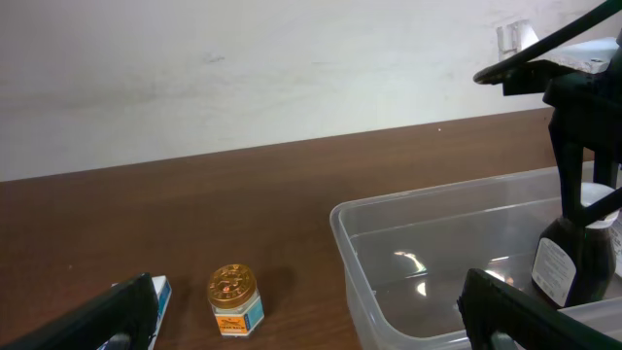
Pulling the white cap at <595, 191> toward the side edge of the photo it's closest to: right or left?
right

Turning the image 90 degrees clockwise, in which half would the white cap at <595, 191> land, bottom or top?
bottom

